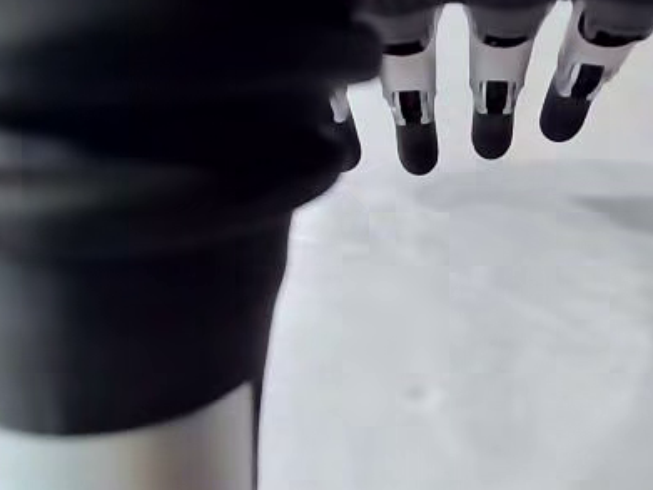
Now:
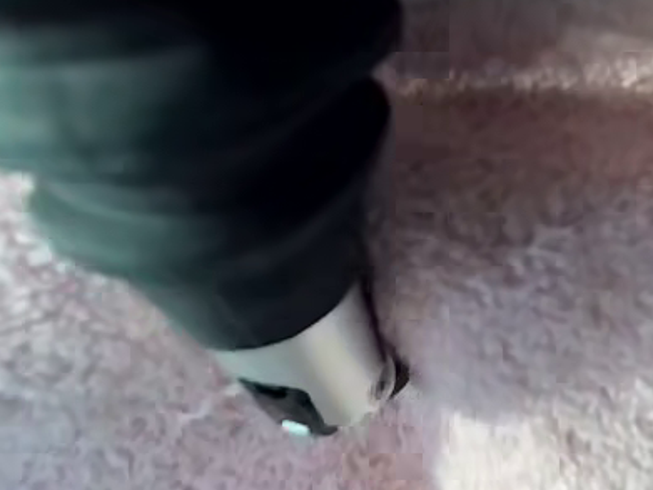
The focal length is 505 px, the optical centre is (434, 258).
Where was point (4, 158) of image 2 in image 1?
out of view
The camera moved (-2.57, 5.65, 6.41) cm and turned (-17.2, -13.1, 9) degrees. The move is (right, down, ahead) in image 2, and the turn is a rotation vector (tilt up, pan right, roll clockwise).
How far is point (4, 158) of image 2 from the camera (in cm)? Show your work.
In image 1: out of view, so can't triangulate
Estimated depth ≈ 8.8 cm
